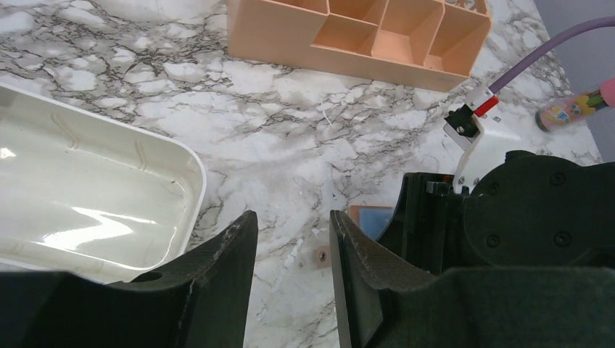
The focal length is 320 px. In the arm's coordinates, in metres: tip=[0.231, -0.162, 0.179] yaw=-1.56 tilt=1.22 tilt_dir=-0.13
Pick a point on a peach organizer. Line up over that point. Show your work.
Peach organizer: pixel (347, 43)
Where the gripper would land: (236, 250)
Error right in the image ≈ 0.110 m
Error up in the image ≈ 0.246 m
Image right, in the arm's axes = (cos(yaw), sin(yaw)) = (cos(-1.56), sin(-1.56)) = (0.011, -1.000)
Image up, in the arm's axes = (-sin(yaw), cos(yaw)) = (1.000, 0.011)
Move = error right × image right + error up × image up = 0.110 × (0.011, -1.000) + 0.246 × (1.000, 0.011) = (0.247, -0.107) m
Target = tip + move = (0.231, -0.162) + (0.247, -0.107) = (0.478, -0.269) m
Distance to move = √(0.247² + (-0.107)²) = 0.269 m
Lined up before moving (within 0.02 m)? 0.269 ≥ 0.02, so no
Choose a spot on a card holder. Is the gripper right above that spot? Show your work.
Card holder: pixel (368, 217)
Where the gripper would land: (236, 250)
Error right in the image ≈ 0.144 m
Error up in the image ≈ 0.040 m
Image right, in the arm's axes = (cos(yaw), sin(yaw)) = (cos(-1.56), sin(-1.56)) = (0.011, -1.000)
Image up, in the arm's axes = (-sin(yaw), cos(yaw)) = (1.000, 0.011)
Move = error right × image right + error up × image up = 0.144 × (0.011, -1.000) + 0.040 × (1.000, 0.011) = (0.042, -0.144) m
Target = tip + move = (0.231, -0.162) + (0.042, -0.144) = (0.273, -0.306) m
Distance to move = √(0.042² + (-0.144)²) = 0.150 m
Lined up (within 0.02 m)? 0.150 ≥ 0.02, so no
